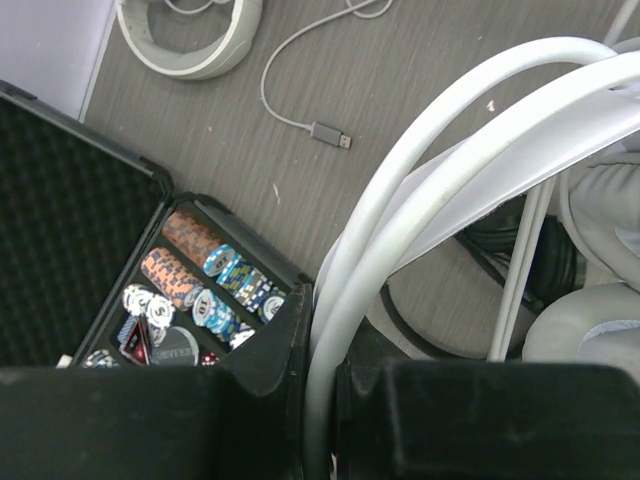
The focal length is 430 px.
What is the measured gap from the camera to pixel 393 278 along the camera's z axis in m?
0.444

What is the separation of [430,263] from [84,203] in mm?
387

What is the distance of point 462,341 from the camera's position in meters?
0.418

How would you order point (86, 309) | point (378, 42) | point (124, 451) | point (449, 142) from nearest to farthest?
point (124, 451)
point (449, 142)
point (378, 42)
point (86, 309)

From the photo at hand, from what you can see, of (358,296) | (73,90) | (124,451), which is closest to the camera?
(124,451)

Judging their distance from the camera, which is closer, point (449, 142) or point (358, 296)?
point (358, 296)

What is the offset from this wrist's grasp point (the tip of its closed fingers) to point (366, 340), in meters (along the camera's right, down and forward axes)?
(0.010, 0.003, -0.057)

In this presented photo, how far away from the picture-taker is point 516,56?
103mm

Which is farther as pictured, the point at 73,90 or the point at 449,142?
the point at 73,90

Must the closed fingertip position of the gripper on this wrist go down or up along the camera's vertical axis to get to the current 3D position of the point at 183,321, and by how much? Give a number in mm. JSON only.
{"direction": "down", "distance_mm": 71}

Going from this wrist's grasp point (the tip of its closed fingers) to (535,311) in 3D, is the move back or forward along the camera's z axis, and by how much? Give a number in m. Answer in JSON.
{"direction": "forward", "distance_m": 0.219}

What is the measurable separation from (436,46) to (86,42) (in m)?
0.481

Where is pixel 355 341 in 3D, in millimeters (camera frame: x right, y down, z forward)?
(8, 21, 91)

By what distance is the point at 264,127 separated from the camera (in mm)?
502

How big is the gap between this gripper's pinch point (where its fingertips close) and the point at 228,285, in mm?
311

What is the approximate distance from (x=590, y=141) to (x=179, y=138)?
520mm

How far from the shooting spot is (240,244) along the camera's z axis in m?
0.452

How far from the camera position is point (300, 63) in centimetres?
48.5

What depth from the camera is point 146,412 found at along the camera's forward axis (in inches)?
1.25

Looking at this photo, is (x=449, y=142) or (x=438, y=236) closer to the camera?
(x=438, y=236)

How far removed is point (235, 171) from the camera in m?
0.517

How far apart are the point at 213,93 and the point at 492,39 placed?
0.318 m

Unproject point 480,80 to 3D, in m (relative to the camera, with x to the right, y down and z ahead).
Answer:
(0.038, -0.038, 0.101)

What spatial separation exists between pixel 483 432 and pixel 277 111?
1.627 ft

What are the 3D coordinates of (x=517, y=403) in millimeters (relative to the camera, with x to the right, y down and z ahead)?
(15, 12, 32)

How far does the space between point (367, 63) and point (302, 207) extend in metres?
0.168

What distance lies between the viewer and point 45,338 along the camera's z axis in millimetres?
540
